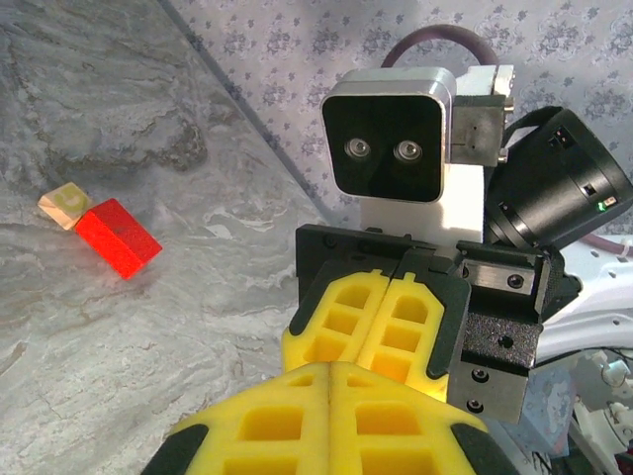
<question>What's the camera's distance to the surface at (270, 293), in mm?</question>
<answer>The surface at (270, 293) appears at a camera distance of 458 millimetres.</answer>
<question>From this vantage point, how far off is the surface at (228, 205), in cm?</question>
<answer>Seen from the camera, the surface at (228, 205) lies at a depth of 48.8 centimetres.</answer>
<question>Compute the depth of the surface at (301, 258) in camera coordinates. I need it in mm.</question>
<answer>The distance from the camera to the surface at (301, 258) is 173 millimetres.</answer>
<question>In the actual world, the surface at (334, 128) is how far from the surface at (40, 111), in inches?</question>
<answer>Straight-line distance, the surface at (334, 128) to the surface at (40, 111): 13.8 inches.</answer>
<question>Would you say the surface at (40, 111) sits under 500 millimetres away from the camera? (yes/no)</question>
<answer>yes</answer>
